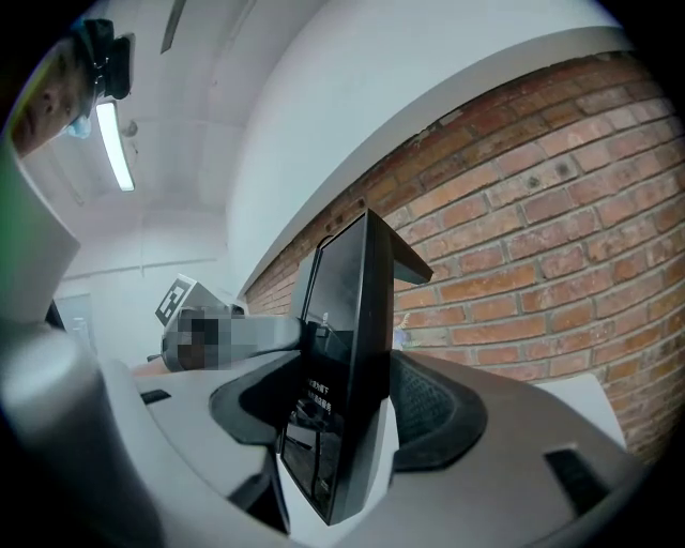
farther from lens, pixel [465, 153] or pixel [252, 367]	pixel [465, 153]
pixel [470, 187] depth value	0.295 m
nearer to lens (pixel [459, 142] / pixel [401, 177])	pixel [459, 142]
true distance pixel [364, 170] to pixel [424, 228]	0.251 m
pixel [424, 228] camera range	0.395 m
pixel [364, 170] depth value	0.444 m
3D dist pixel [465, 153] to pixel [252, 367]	0.525 m
